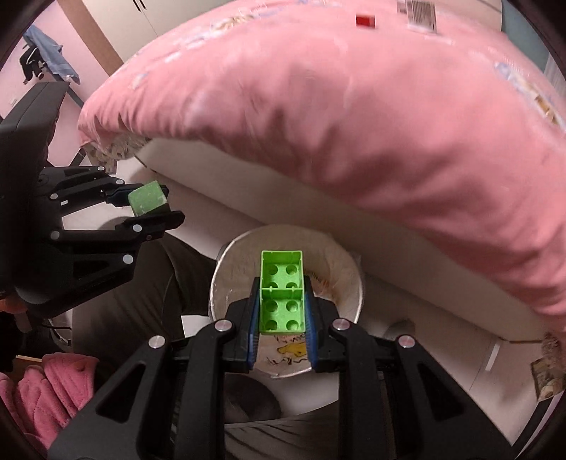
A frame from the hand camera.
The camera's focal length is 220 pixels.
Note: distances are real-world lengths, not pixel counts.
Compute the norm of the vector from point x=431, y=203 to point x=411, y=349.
The distance is about 9.1cm.

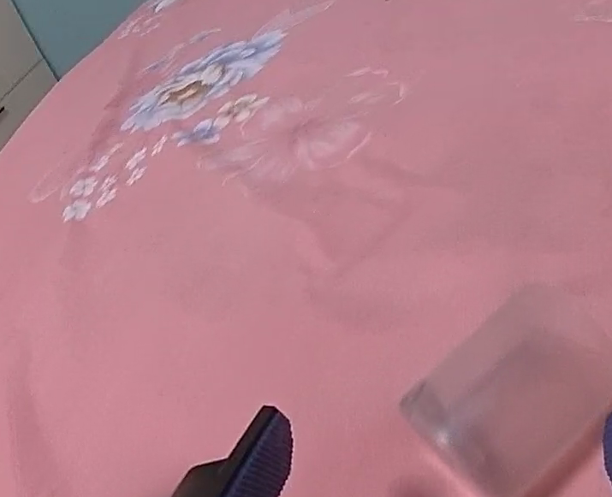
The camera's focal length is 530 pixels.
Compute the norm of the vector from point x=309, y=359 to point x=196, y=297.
The distance is about 9.1cm.

